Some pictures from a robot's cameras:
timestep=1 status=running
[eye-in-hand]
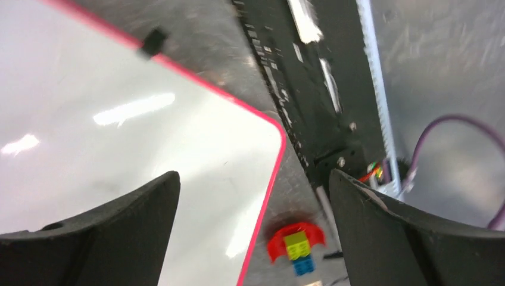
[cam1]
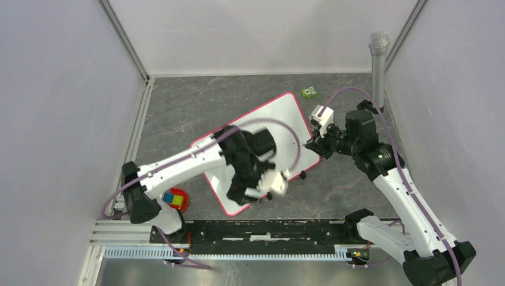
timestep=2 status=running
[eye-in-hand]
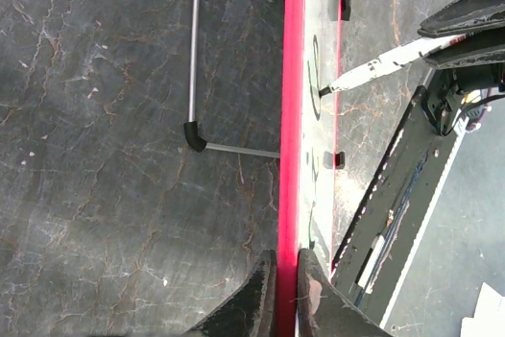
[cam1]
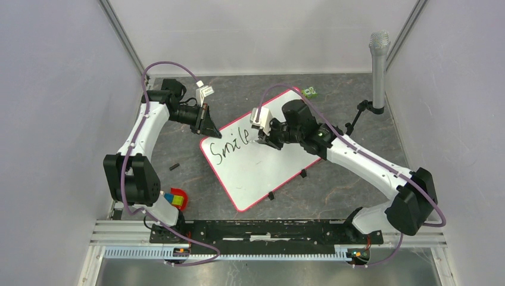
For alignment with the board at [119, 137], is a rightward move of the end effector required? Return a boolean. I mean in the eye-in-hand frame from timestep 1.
False

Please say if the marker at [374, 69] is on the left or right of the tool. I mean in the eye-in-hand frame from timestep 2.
Right.

